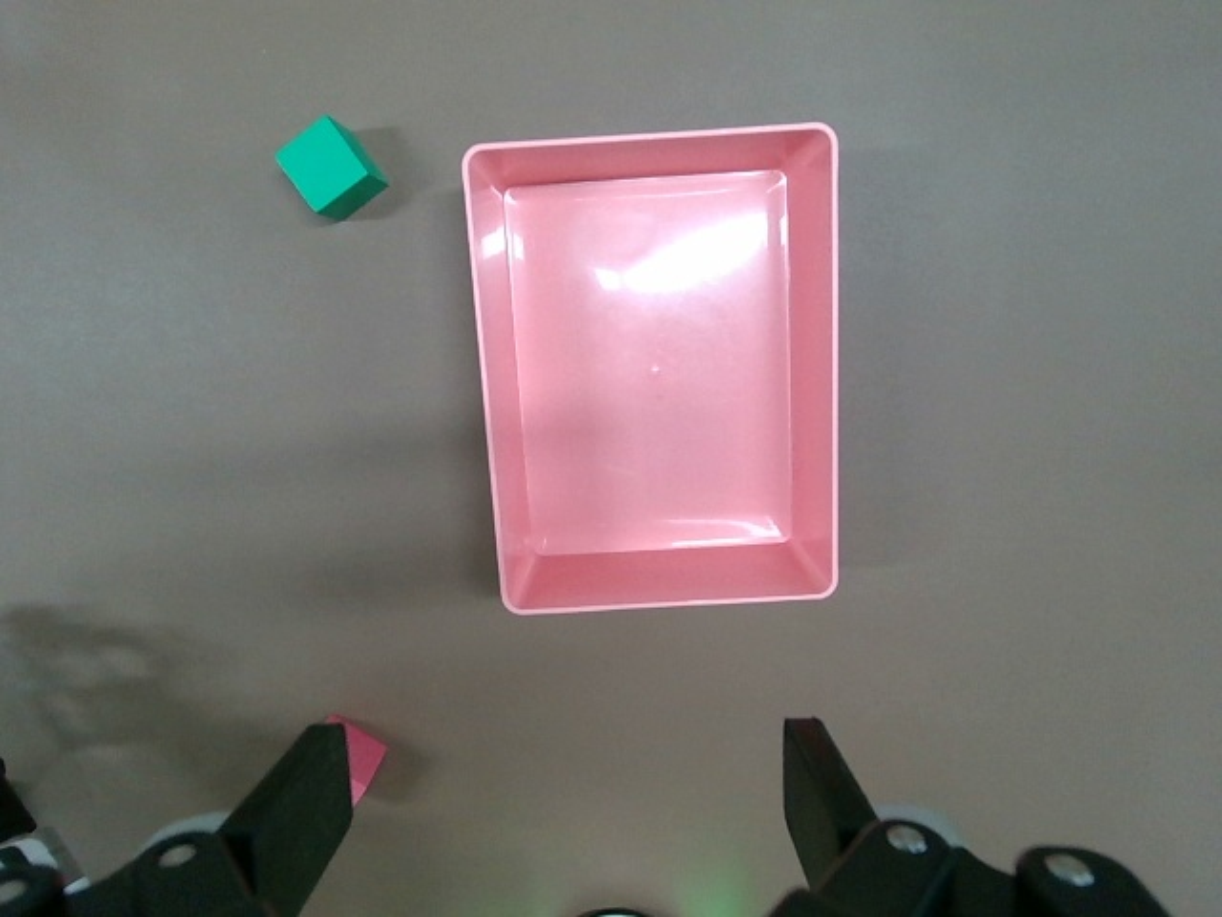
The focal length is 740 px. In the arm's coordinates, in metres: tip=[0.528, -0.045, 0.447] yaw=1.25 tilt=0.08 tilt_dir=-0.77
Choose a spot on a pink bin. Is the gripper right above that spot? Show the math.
Pink bin: pixel (812, 363)
Spot straight below the gripper: (616, 429)
Error right in the image ≈ 0.145 m
Error up in the image ≈ 0.055 m
Image right, in the arm's axes = (cos(yaw), sin(yaw)) = (cos(1.25), sin(1.25)) = (0.315, 0.949)
Image up, in the arm's axes = (-sin(yaw), cos(yaw)) = (-0.949, 0.315)
Move = error right × image right + error up × image up = 0.145 × (0.315, 0.949) + 0.055 × (-0.949, 0.315) = (-0.007, 0.155) m
Target = tip + move = (0.528, -0.045) + (-0.007, 0.155) = (0.521, 0.110) m
Length of the move = √((-0.007)² + 0.155²) = 0.155 m
Lined up (within 0.02 m)? 0.155 ≥ 0.02, so no
